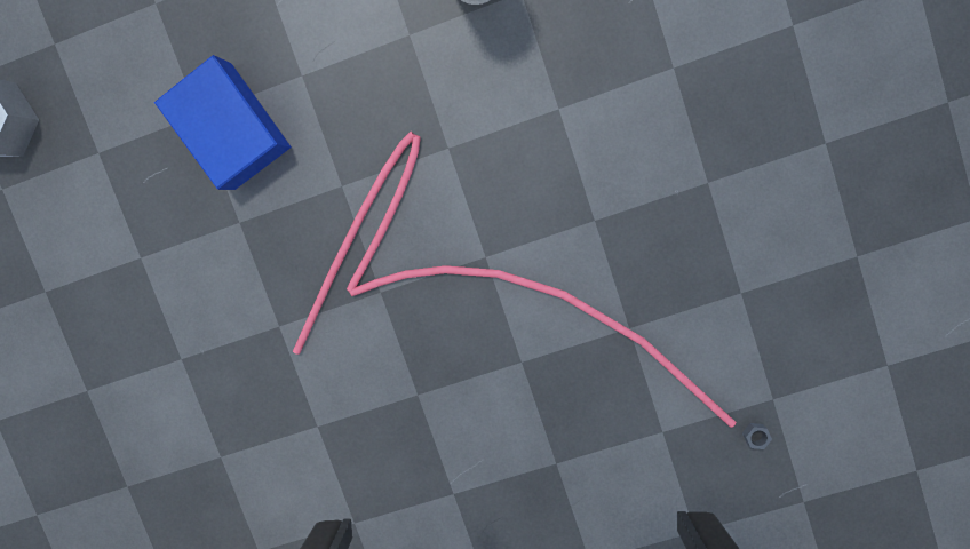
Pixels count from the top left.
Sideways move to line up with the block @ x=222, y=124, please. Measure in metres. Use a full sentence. Lining my fingers up with the block @ x=222, y=124 takes a sideways move of 0.117 m to the left.
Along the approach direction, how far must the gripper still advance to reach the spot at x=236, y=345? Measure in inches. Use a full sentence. The spot at x=236, y=345 lies ahead of the gripper tips, along the gripper axis, by 5.2 in.
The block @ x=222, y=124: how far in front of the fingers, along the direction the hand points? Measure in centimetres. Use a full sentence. The forward distance from the fingertips along the gripper's axis to the block @ x=222, y=124 is 11.8 cm.
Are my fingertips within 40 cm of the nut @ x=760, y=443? Yep
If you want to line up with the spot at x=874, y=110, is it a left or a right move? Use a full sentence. The spot at x=874, y=110 is positioned to the gripper's right.
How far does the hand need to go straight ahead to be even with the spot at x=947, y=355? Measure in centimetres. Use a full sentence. To be level with the spot at x=947, y=355, the gripper must still advance 12.1 cm.
